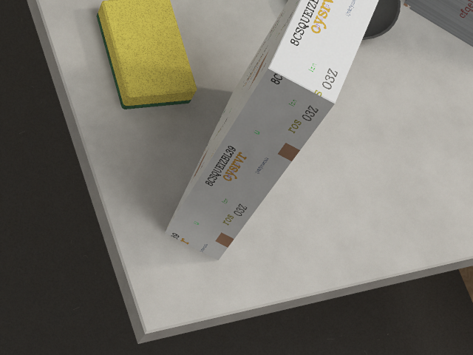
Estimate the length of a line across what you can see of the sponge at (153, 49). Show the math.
Actual size ≈ 7.6 cm
Edge pixels: (109, 62), (182, 41)
Size in pixels = √((182 − 109)² + (62 − 41)²) = 76 px
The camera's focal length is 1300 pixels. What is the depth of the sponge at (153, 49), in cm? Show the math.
Depth = focal length × actual size ÷ size in pixels = 1300 × 7.6 ÷ 76 = 130.0 cm
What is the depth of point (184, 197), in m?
1.204
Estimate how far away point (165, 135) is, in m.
1.280
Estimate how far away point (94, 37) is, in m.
1.307
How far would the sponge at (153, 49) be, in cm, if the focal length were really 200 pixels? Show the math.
Depth = focal length × actual size ÷ size in pixels = 200 × 7.6 ÷ 76 = 20.0 cm
